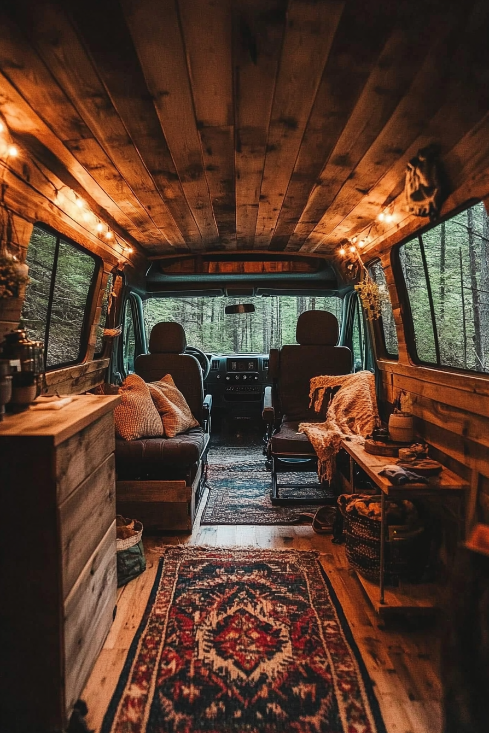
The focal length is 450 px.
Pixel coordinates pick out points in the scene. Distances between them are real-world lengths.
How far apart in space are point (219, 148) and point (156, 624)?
7.82ft

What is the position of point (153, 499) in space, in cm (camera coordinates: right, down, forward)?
(-65, 95, 322)

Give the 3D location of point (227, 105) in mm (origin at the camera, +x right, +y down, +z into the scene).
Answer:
(-68, -1064, 1846)

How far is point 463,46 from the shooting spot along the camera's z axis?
1437 mm

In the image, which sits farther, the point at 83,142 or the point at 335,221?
the point at 335,221

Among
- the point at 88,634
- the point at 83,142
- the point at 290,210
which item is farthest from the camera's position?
the point at 290,210

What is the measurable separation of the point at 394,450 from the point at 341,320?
3353 millimetres

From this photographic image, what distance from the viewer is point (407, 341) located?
3266 millimetres

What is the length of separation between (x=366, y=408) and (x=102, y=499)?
2.34 m

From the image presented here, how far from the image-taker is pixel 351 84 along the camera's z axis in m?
1.67

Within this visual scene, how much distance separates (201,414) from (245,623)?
2.27 meters

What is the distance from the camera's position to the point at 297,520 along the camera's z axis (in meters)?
3.51

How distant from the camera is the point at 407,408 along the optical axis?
2931 mm

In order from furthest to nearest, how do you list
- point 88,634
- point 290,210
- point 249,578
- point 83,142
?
1. point 290,210
2. point 249,578
3. point 83,142
4. point 88,634

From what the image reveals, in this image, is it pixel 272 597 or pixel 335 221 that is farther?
pixel 335 221

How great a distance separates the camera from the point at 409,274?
11.2 ft

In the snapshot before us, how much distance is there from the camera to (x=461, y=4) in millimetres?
1266

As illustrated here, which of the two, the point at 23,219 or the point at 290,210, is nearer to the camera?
the point at 23,219

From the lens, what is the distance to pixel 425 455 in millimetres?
2632

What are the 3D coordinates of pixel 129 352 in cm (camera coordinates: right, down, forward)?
(-143, -17, 565)

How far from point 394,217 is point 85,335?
2.51 m

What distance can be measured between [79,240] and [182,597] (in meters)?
2.34

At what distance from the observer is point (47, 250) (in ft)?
10.4
